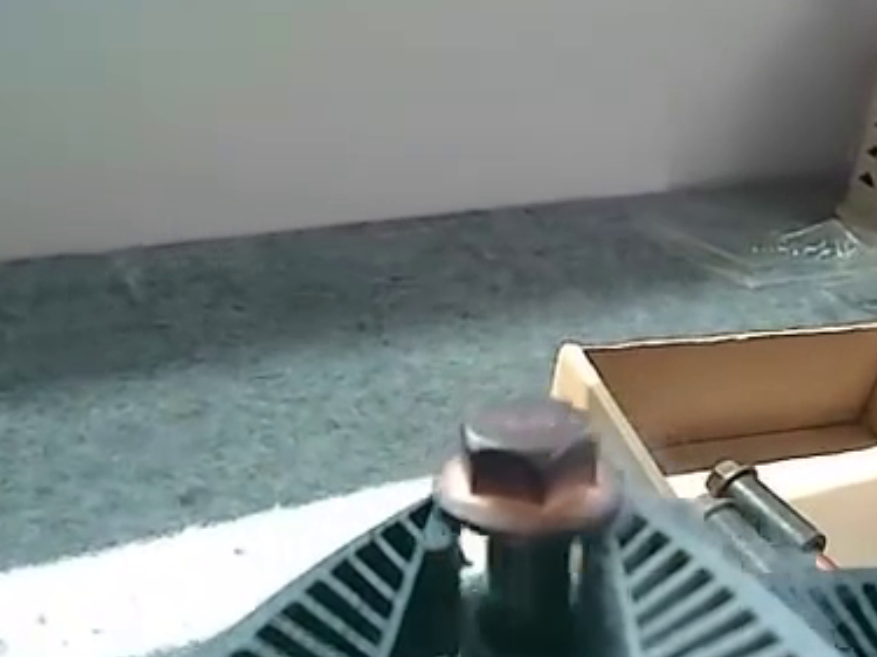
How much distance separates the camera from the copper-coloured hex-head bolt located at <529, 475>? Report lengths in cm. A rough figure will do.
11
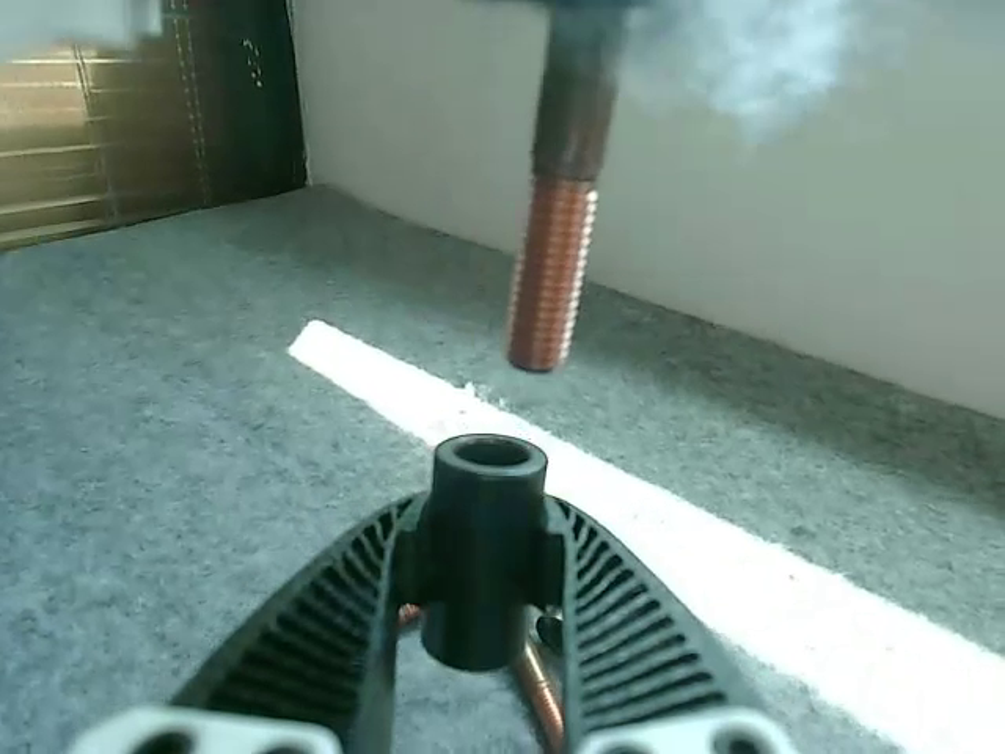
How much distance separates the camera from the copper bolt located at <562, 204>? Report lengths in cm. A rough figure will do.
9
